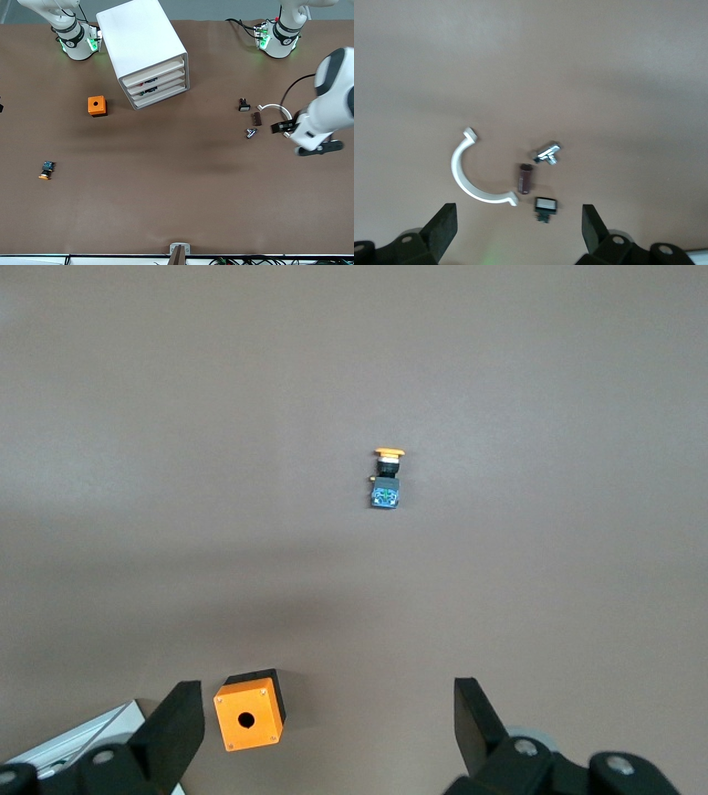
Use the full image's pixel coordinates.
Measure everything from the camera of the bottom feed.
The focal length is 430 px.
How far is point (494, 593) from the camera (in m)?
0.60
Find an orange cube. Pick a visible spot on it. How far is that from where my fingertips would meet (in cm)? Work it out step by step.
Where the fingertips would meet: pixel (328, 687), depth ≈ 16.4 cm
Orange cube: pixel (247, 710), depth ≈ 55.3 cm
Forward = object depth - fingertip depth = 55.3 - 16.4 = 38.9 cm
Right of the fingertips ≈ -13.1 cm
Down from the fingertips ≈ 17.3 cm
Total distance = sqrt(forward^2 + right^2 + down^2) = sqrt(38.9^2 + (-13.1)^2 + 17.3^2) = 44.5 cm
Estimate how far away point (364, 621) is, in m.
0.61
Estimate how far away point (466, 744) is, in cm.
13.1
